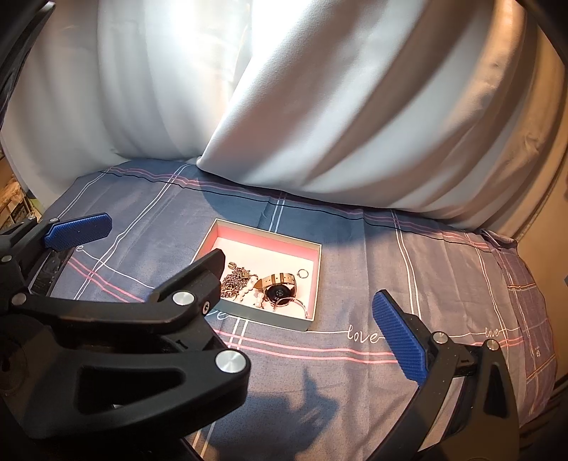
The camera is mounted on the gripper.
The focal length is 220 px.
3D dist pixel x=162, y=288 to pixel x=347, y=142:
35.7 cm
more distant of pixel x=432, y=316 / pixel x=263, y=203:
pixel x=263, y=203
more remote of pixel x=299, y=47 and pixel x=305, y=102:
pixel x=305, y=102
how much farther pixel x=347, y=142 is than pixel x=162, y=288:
27.5 cm
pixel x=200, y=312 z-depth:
6.6 cm
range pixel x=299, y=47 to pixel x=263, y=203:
36.8 cm
